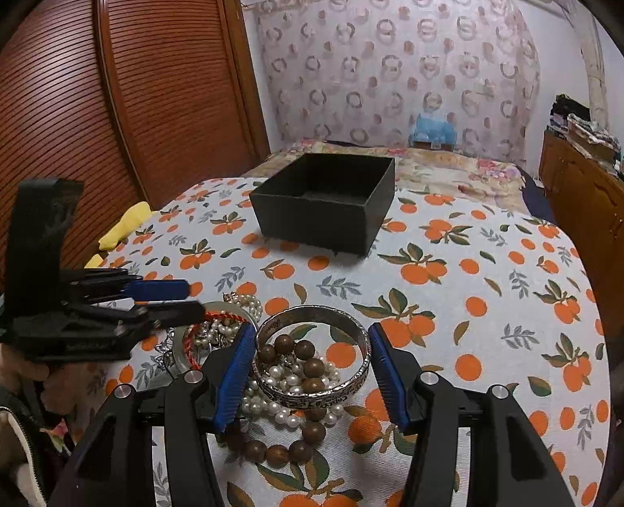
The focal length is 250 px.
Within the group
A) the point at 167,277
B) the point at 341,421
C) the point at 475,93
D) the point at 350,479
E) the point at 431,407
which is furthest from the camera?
the point at 475,93

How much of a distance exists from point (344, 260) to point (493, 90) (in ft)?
6.717

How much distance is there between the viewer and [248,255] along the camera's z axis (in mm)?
268

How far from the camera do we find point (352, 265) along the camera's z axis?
0.764ft

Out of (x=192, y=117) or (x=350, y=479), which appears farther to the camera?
(x=192, y=117)

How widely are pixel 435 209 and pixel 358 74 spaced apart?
1930mm

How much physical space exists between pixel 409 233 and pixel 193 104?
1118 mm

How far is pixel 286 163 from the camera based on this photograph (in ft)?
4.090

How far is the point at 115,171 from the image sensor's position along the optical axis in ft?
2.245

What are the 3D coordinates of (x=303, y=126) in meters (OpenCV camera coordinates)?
(-0.078, -1.163, 2.104)

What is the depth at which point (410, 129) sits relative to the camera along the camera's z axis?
5.774 feet

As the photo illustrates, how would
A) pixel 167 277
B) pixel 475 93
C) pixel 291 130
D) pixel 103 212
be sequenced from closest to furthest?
pixel 167 277 < pixel 103 212 < pixel 475 93 < pixel 291 130

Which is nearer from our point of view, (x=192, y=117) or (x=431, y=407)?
(x=431, y=407)

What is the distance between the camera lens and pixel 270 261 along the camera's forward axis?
256 millimetres

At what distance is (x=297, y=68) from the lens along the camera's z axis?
5.693 ft

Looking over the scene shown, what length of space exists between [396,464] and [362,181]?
30.6cm

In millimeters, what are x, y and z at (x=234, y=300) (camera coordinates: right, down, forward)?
(-68, 41, 212)

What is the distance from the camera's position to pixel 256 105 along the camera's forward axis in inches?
77.57

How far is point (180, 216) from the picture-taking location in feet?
1.262

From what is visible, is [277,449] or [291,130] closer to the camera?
[277,449]

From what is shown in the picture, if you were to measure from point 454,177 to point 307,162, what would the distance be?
37.20 inches

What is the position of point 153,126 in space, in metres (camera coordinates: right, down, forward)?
(-0.620, -0.511, 0.753)

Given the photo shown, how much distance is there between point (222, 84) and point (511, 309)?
139.9 centimetres
